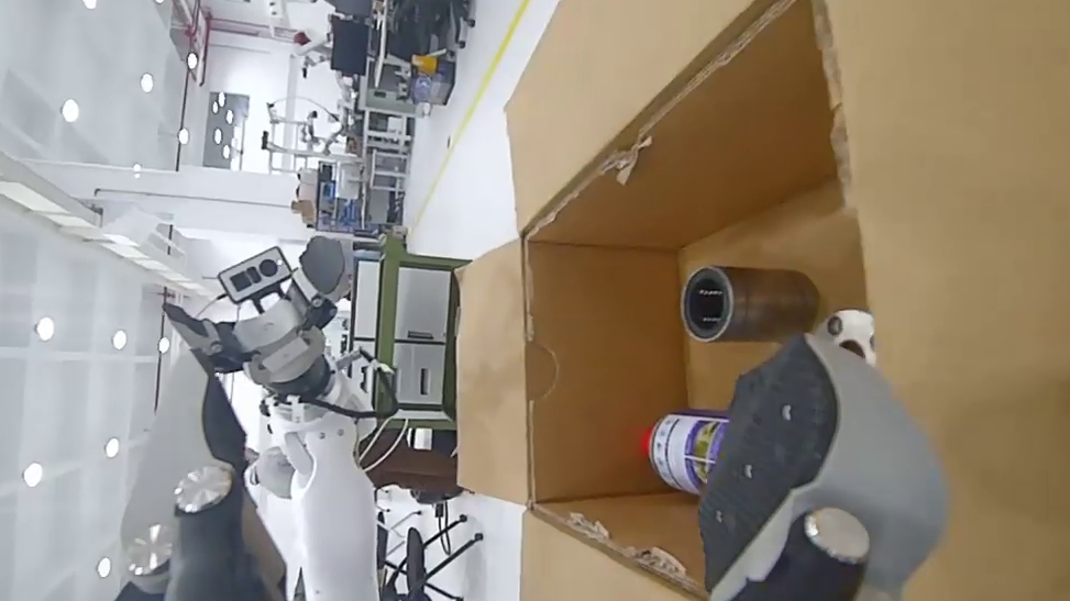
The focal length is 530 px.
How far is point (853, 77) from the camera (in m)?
0.152
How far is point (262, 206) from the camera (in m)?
5.487
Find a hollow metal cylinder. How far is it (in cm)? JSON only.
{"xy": [727, 303], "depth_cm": 33.0}
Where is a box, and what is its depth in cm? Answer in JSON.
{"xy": [951, 118], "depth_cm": 12.5}
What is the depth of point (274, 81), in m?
6.089
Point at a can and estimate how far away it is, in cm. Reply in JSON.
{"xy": [683, 444], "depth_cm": 37.9}
